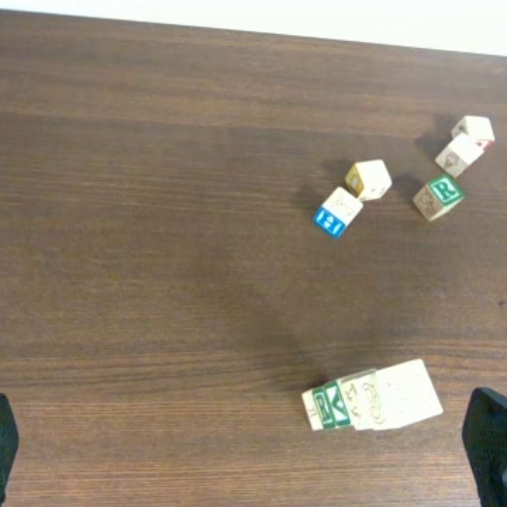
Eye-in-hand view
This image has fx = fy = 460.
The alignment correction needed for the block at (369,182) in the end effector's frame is 12.5 centimeters to the right and 6.2 centimeters down.
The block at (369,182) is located 39.3 centimeters from the end effector's fingertips.
